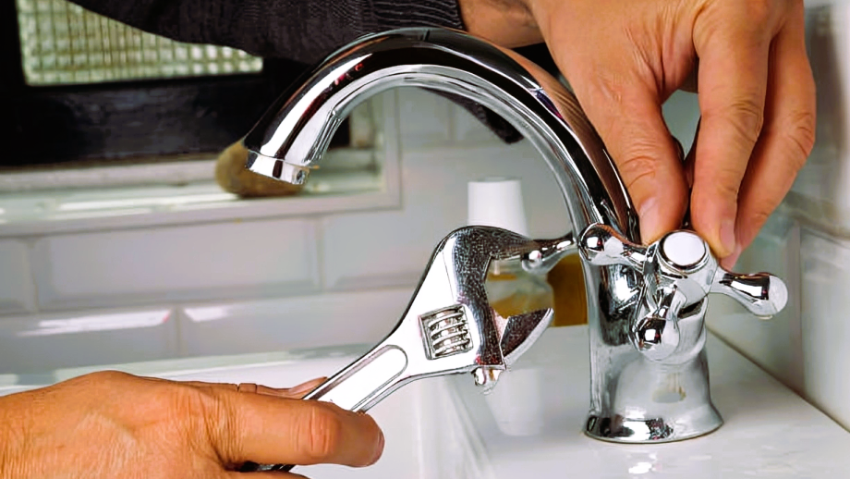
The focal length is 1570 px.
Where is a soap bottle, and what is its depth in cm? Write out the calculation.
Position in the image: (506, 272)
Edge pixels: (488, 178), (523, 311)
Size in pixels = √((523 − 488)² + (311 − 178)²) = 138 px
True size ≈ 6.3 cm
Depth = focal length × true size ÷ size in pixels = 1570 × 6.3 ÷ 138 = 71.7 cm
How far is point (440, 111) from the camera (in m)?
0.838
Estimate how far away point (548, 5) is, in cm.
56.1
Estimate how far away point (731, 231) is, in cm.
50.7
